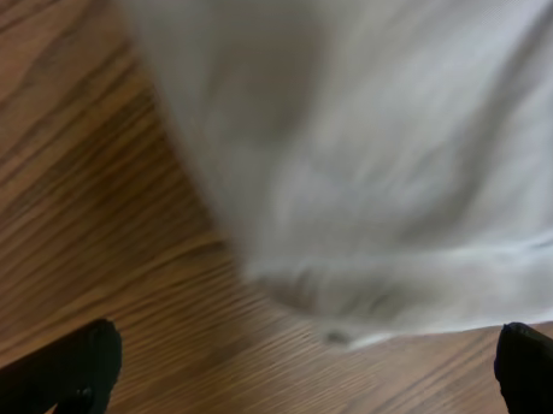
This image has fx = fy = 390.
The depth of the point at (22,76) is 18.1 cm.
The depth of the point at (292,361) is 25.4 cm.
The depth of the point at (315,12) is 17.8 cm.
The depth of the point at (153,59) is 18.2 cm.
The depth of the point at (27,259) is 21.4 cm.
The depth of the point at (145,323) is 23.4 cm.
